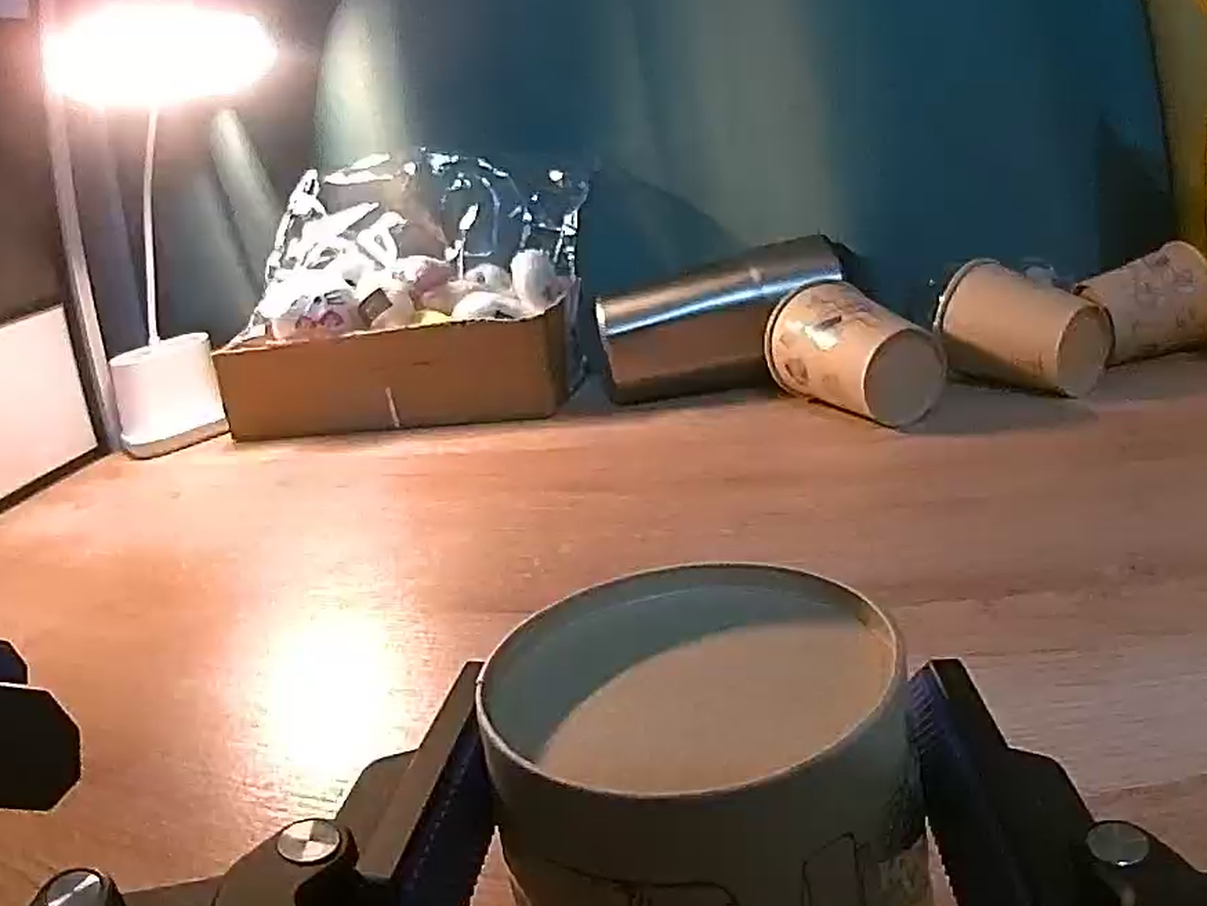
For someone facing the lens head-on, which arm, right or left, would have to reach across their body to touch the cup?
Right
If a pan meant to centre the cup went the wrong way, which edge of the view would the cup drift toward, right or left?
Right
